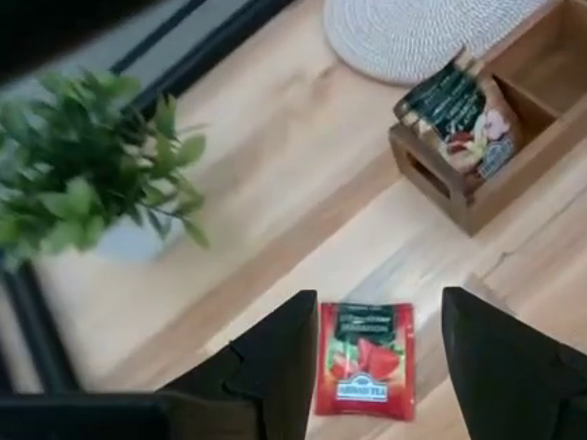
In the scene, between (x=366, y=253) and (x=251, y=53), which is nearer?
(x=366, y=253)

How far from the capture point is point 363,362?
0.290 meters

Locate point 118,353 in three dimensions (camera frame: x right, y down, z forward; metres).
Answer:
(-0.140, 0.108, 0.371)

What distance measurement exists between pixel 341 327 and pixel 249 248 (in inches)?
4.03

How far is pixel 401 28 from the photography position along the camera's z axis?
14.80 inches

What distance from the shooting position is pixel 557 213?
28.1 centimetres

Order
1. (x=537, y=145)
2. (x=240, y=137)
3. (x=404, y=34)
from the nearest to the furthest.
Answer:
(x=537, y=145) < (x=404, y=34) < (x=240, y=137)

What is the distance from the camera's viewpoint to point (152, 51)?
18.57 inches

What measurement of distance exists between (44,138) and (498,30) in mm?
335

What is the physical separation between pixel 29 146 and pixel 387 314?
0.822 feet

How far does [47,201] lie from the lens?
28.2 centimetres

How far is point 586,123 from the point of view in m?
0.272

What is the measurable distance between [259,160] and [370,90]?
11.1 centimetres

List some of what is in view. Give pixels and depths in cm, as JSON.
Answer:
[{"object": "red sachet", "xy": [367, 360], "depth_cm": 29.0}]

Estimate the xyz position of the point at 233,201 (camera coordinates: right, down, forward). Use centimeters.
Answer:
(-5.0, -1.5, 38.4)

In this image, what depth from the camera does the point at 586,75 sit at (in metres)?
0.301

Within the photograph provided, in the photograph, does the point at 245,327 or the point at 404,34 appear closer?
the point at 245,327

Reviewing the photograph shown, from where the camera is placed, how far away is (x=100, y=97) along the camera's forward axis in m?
0.307
